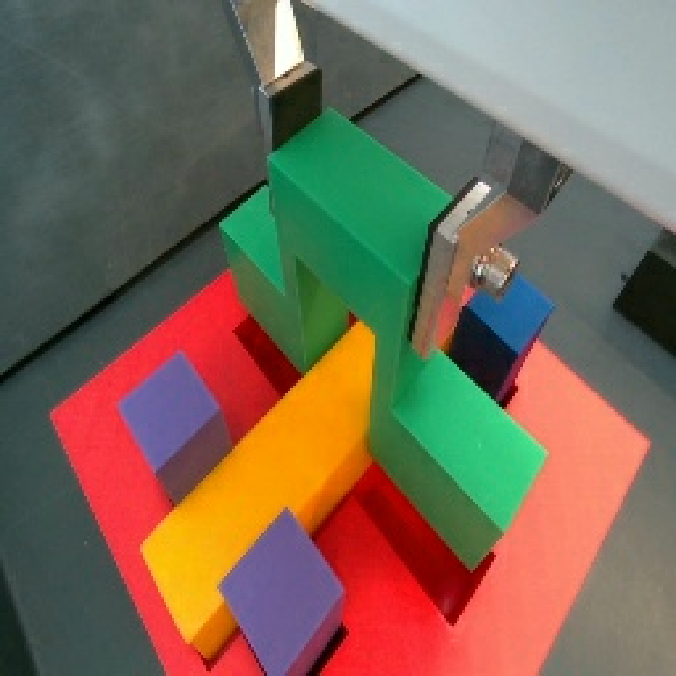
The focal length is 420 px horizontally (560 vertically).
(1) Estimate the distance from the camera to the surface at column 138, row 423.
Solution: Depth: 6 in.
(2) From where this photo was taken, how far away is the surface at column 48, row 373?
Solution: That's 12 in.
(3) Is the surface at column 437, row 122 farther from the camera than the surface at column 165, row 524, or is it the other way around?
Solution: The surface at column 437, row 122, I'd say.
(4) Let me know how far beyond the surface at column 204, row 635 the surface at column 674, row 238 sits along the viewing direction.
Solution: 7 in farther.
